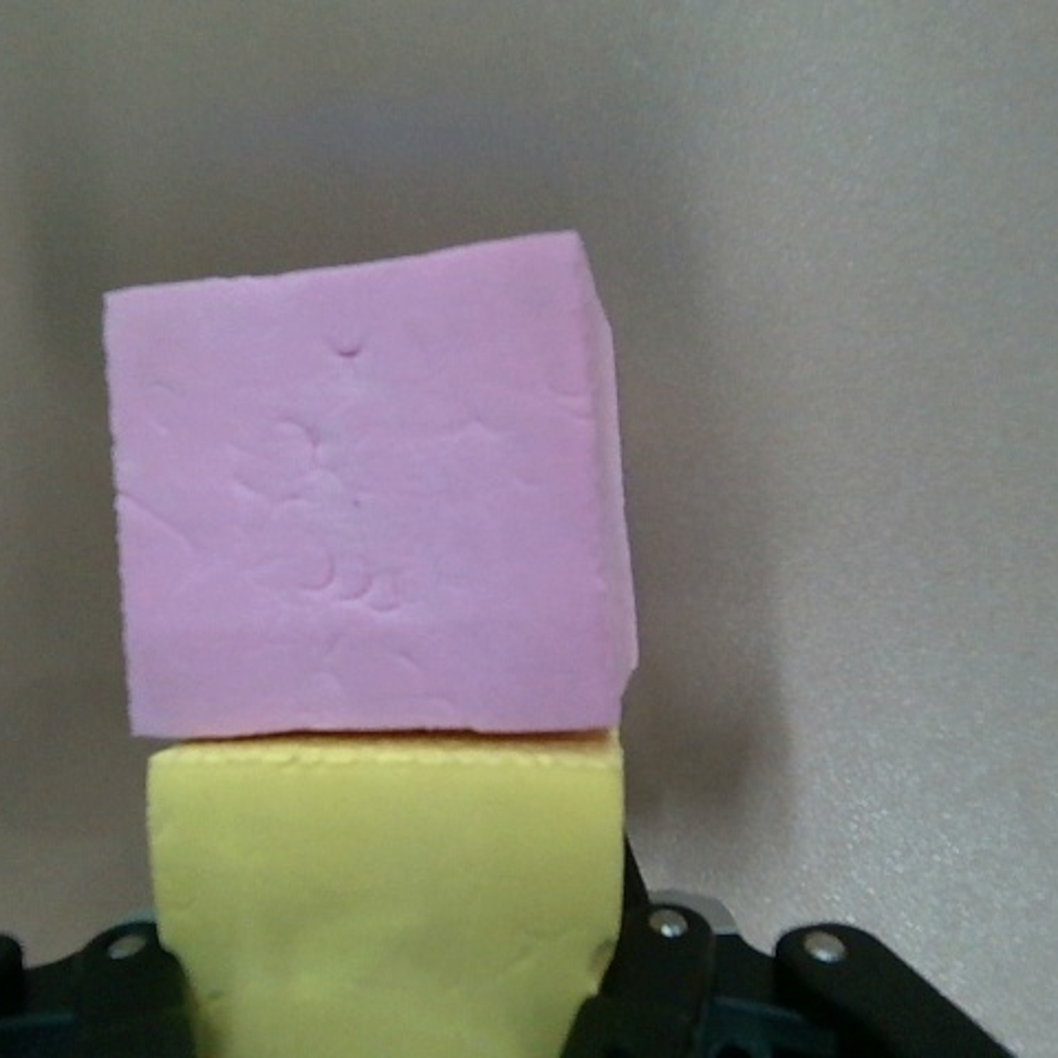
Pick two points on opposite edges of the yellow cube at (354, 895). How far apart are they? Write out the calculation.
Actual size: about 5.5 cm
Edges: (155, 895), (622, 895)
Size in the image = 622 - 155 = 467 px
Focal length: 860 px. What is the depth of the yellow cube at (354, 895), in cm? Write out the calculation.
Distance = focal length * actual size / size in the image = 860 * 5.5 / 467 = 10.1 cm
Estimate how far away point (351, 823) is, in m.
0.096
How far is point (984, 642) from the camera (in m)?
0.146
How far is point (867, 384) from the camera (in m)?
0.149
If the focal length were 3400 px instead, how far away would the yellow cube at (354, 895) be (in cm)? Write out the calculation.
Distance = focal length * actual size / size in the image = 3400 * 5.5 / 467 = 40.0 cm
